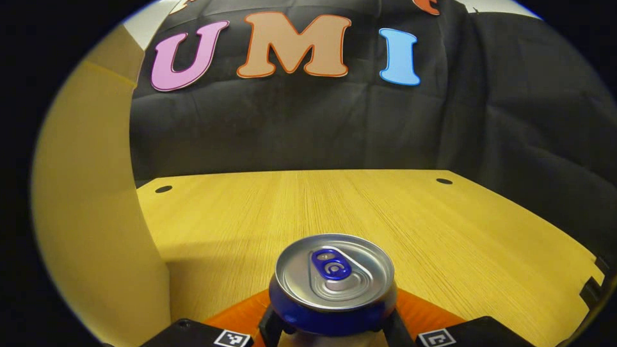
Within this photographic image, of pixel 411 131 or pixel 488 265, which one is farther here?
pixel 411 131

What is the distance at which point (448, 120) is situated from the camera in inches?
22.74

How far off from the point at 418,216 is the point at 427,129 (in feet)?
1.535

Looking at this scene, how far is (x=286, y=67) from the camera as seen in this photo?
0.533 m

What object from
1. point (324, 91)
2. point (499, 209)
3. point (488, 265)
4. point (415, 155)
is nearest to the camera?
point (488, 265)

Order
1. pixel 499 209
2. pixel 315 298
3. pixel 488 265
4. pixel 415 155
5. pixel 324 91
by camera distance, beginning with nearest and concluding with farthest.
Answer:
pixel 315 298, pixel 488 265, pixel 499 209, pixel 324 91, pixel 415 155

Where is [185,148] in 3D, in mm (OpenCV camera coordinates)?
(-409, -106, 584)

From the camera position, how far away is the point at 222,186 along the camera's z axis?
0.477 meters

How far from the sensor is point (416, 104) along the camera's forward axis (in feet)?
1.967

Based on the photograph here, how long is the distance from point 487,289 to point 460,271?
48 millimetres

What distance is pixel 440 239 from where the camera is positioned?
23.7 cm

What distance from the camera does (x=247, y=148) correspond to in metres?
0.618

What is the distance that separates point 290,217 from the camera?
0.322m

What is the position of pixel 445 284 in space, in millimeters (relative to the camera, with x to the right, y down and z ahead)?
(146, 134, 150)

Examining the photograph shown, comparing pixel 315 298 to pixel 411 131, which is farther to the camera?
pixel 411 131

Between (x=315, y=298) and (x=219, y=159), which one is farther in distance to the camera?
(x=219, y=159)

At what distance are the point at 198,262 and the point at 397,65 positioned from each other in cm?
77.4

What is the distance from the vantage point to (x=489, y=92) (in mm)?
479

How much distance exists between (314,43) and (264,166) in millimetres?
476

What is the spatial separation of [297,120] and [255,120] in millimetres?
129

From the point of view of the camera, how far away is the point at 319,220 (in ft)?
1.027

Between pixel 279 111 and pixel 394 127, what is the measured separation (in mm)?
385

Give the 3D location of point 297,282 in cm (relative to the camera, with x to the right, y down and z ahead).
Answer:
(-0.7, 5.9, 8.4)
